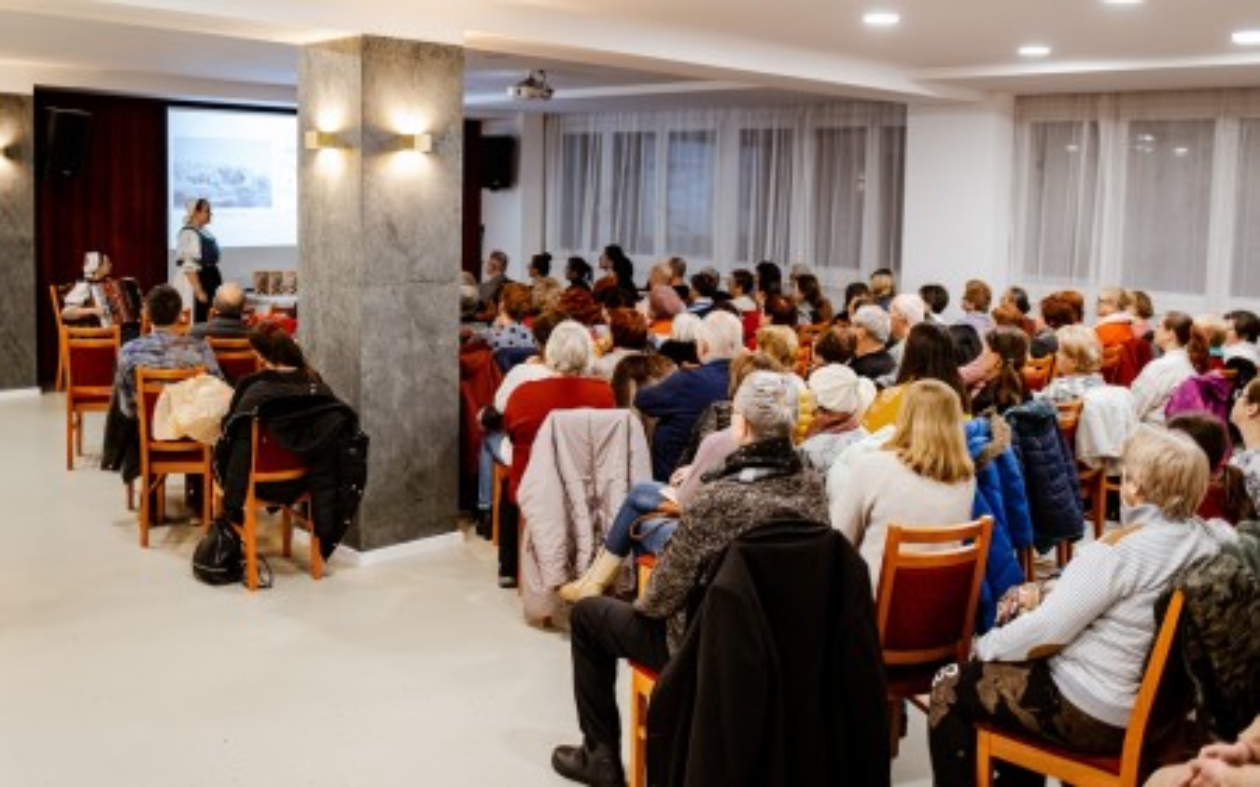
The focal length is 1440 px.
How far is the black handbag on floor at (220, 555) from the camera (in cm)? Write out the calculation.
Opposite edges: (218, 518), (218, 585)
True size: about 29.9 cm
Size in the image = 585 - 518 = 67 px
Depth = focal length * true size / size in the image = 1440 * 29.9 / 67 = 642.6 cm
